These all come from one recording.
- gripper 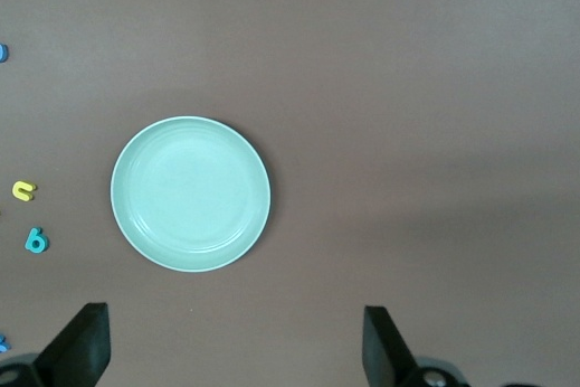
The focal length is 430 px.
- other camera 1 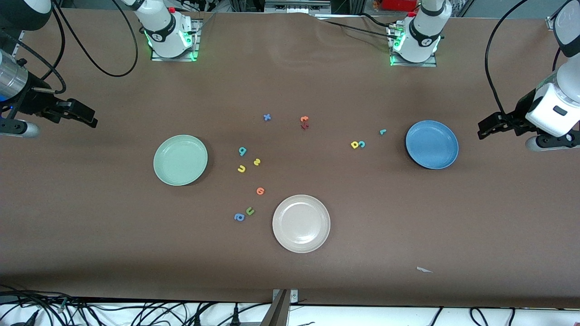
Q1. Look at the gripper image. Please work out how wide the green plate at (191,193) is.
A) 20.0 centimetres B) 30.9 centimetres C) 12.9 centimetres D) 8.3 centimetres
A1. A

